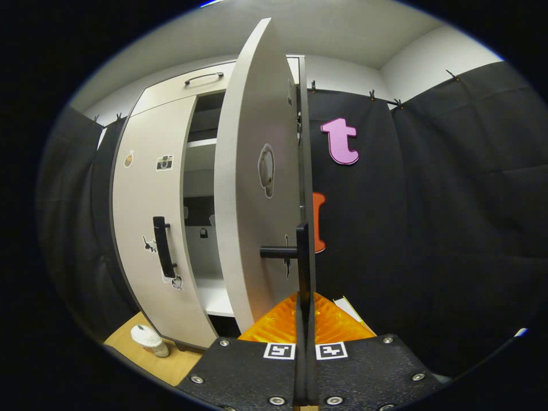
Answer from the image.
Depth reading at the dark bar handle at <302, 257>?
11.1 cm
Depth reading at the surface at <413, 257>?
57.2 cm
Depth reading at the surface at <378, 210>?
60.8 cm
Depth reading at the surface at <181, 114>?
22.2 cm
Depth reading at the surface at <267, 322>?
8.7 cm
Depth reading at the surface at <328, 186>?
59.4 cm
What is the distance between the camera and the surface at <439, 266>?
44.3 cm
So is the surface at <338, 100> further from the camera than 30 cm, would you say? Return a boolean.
true
